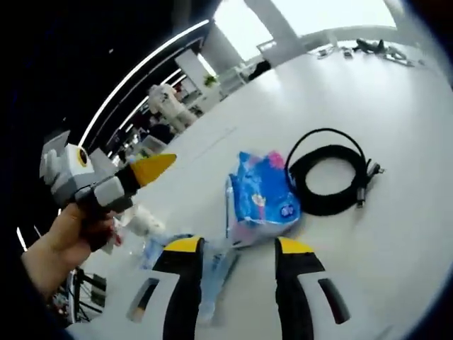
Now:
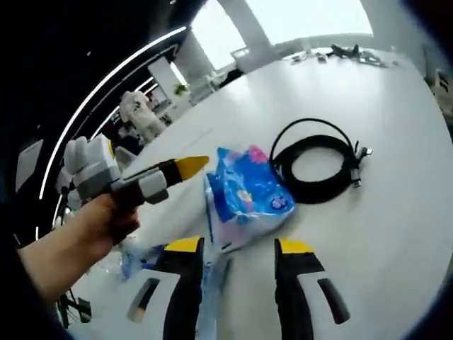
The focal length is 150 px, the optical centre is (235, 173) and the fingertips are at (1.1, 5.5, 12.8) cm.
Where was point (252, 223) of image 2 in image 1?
[259, 227]
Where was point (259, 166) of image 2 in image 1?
[277, 172]
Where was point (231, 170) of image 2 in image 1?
[251, 174]
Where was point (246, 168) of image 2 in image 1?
[265, 173]
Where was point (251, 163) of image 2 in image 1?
[271, 168]
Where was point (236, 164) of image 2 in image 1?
[256, 168]
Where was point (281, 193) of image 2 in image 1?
[291, 201]
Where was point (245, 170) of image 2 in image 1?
[264, 174]
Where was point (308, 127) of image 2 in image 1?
[325, 137]
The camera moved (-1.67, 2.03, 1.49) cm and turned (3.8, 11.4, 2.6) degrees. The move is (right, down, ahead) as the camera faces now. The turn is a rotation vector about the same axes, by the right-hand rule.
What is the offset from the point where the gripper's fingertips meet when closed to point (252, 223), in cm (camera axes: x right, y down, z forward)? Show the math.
Same point in image 1: (259, 227)
Lens distortion: small
Corrected for the turn = (259, 227) rotated by (-3.8, -11.4, -2.6) degrees = (232, 237)
Shift in x = 232 - 252 = -20 px
Pixels from centre = 232 - 235 = -3 px
Depth = (focal length × move right - pixels from centre × move ahead) / shift = (150 × (-1.67) - (-3) × 1.49) / (-20) = (-250.5 - (-4.47)) / (-20) = -246.03 / (-20) = 12.3 cm
Right of the camera = (x - centre x) × depth / focal length = (252 - 235) × 12.3 / 150 = 1.4 cm
Down from the camera = (y - centre y) × depth / focal length = (223 - 173) × 12.3 / 150 = 4.1 cm
From the fingertips = (right, down, depth) - fingertips = (1.4, 4.1, 12.3) - (1.1, 5.5, 12.8) = (0.3, -1.4, -0.5) cm
Would closing now pinch that exact spot? maybe
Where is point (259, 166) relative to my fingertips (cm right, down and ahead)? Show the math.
Same point in image 1: (277, 172)
Lens distortion: small
Corrected for the turn = (277, 172) rotated by (-3.8, -11.4, -2.6) degrees = (246, 181)
Shift in y = 181 - 166 = 15 px
Pixels from centre = 181 - 173 = 8 px
Depth = (focal length × move down - pixels from centre × move ahead) / shift = (150 × 2.03 - 8 × 1.49) / 15 = (304.5 - 11.92) / 15 = 292.58 / 15 = 19.5 cm
Right of the camera = (x - centre x) × depth / focal length = (259 - 235) × 19.5 / 150 = 3.1 cm
Down from the camera = (y - centre y) × depth / focal length = (166 - 173) × 19.5 / 150 = -0.9 cm
From the fingertips = (right, down, depth) - fingertips = (3.1, -0.9, 19.5) - (1.1, 5.5, 12.8) = (2.0, -6.4, 6.7) cm
Would closing now pinch that exact spot? no
